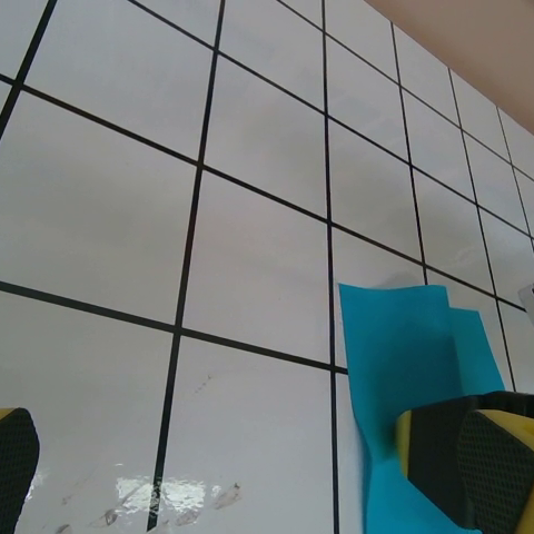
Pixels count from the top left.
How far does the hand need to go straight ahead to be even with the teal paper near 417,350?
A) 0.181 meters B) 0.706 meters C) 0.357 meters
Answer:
A
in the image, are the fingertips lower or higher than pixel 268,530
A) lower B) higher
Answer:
B
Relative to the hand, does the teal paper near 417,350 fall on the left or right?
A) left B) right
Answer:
B
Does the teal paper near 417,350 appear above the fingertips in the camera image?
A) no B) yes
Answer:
B
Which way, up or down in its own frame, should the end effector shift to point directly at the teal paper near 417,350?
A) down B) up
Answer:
A
